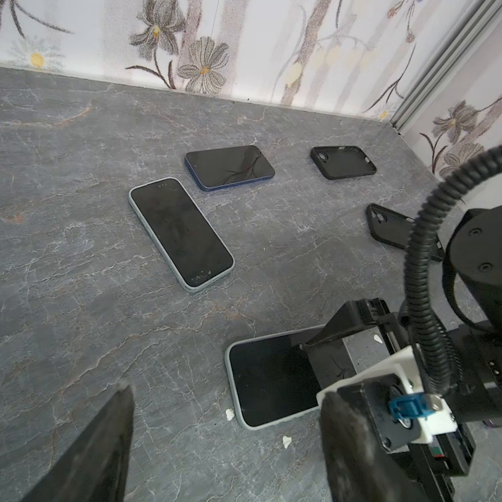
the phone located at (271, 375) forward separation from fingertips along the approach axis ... 6 in
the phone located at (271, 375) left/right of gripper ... Right
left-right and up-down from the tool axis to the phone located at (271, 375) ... Right: 2 in, down: 6 in
